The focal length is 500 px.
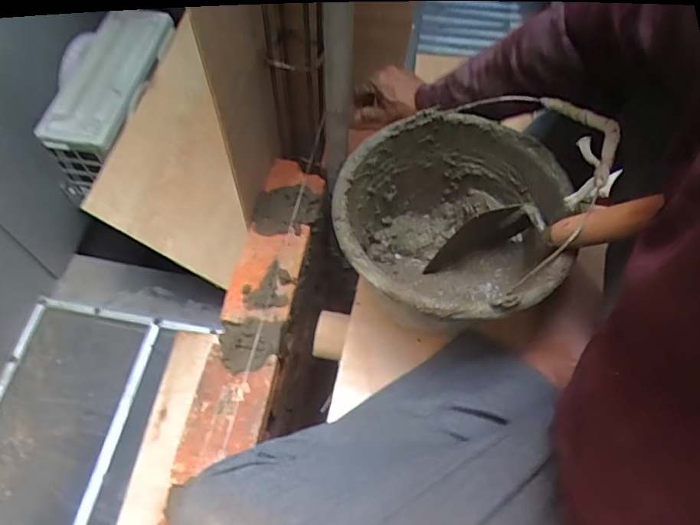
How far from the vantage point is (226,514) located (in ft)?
1.29

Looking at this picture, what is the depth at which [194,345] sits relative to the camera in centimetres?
188.4

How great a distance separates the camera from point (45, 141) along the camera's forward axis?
4.551ft

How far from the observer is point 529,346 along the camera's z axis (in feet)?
1.86

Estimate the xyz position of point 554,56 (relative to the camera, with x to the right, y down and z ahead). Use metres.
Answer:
(0.203, -0.204, 0.494)

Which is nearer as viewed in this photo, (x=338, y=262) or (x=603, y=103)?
(x=603, y=103)

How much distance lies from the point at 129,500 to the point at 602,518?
1.79 metres

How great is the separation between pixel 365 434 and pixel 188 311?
167.6 cm

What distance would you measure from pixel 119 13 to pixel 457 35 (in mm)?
1742

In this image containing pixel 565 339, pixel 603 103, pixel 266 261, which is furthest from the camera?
pixel 266 261

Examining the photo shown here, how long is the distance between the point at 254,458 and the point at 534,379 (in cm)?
29.6

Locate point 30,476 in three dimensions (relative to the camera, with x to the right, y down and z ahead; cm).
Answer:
(-105.6, 70.7, 164.7)

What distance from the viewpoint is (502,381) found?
1.730ft

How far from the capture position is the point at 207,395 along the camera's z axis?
0.68m

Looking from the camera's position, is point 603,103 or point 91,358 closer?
point 603,103

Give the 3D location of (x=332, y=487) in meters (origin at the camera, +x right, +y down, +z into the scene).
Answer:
(-0.015, 0.183, 0.406)

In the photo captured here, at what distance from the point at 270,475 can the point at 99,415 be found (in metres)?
1.68

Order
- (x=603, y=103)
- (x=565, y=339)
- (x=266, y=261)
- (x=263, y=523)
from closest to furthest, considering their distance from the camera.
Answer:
(x=263, y=523), (x=603, y=103), (x=565, y=339), (x=266, y=261)

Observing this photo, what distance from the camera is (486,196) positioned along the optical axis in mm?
624

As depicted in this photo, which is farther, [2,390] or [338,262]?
[2,390]

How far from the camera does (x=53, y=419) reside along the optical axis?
1692mm

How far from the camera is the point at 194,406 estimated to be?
663 mm

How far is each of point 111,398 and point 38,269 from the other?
53.2cm
